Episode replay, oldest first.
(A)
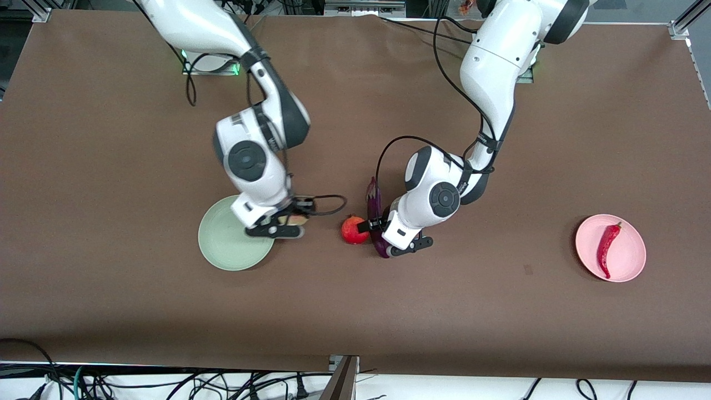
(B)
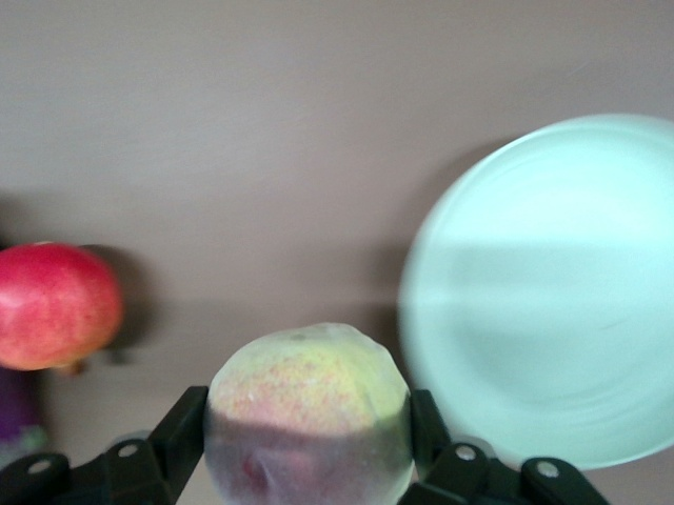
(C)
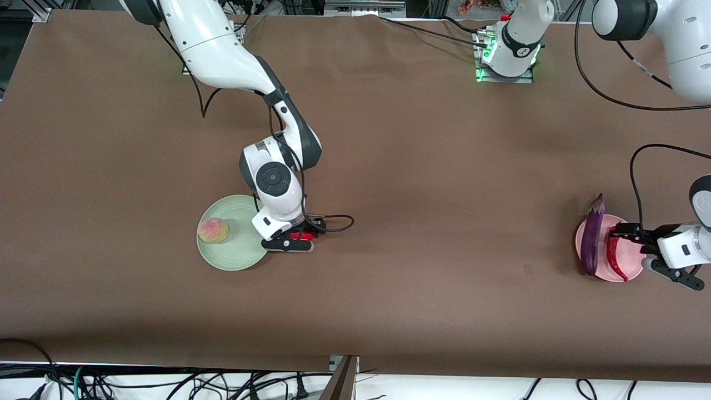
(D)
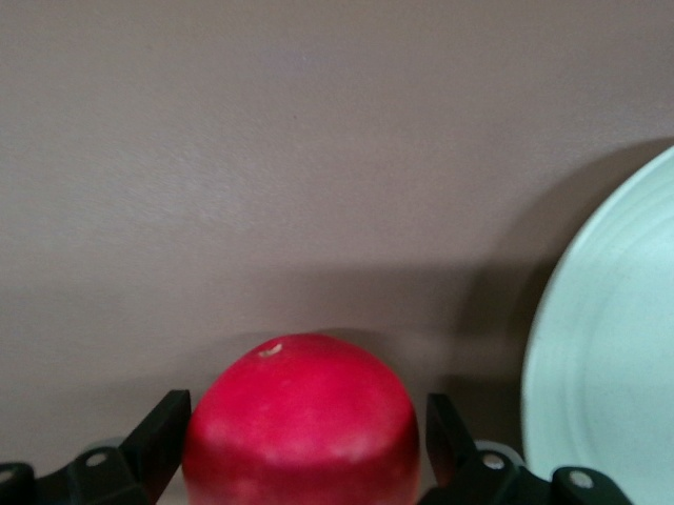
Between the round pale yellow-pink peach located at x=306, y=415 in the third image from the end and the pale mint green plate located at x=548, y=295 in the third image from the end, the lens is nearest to the round pale yellow-pink peach.
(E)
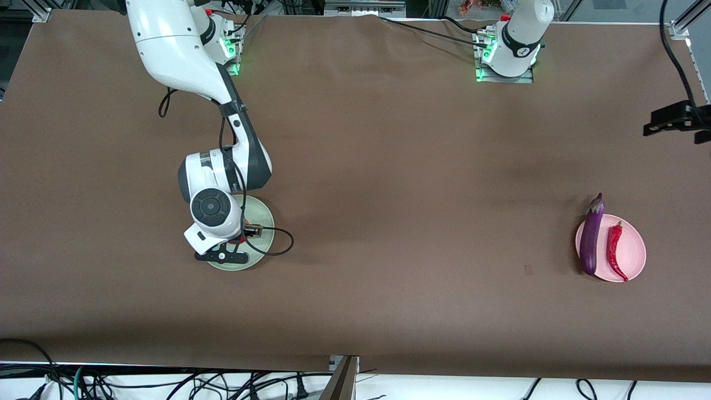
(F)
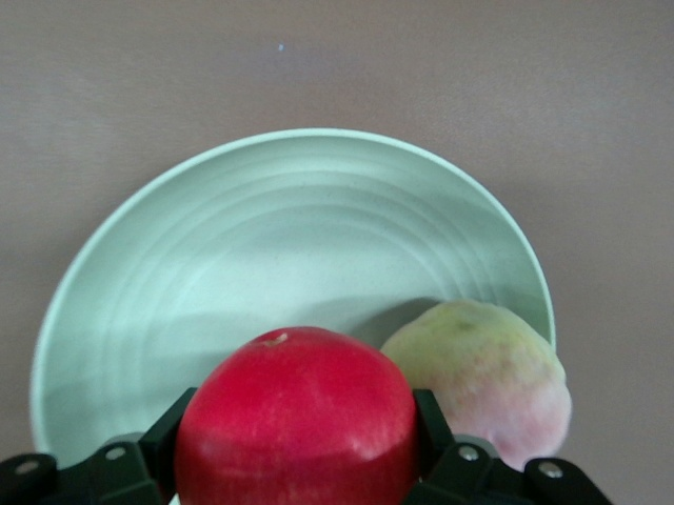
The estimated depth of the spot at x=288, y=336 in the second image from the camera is 14 cm.
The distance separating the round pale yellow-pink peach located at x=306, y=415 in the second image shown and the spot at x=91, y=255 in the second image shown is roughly 22 cm.
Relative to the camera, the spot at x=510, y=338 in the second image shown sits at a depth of 28 cm.
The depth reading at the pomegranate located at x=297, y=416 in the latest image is 11 cm.
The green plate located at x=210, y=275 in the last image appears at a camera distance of 18 cm.
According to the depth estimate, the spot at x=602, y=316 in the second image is 28 cm from the camera.
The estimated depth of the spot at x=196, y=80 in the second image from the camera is 27 cm.
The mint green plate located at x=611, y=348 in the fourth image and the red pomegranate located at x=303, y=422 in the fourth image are 13 cm apart.
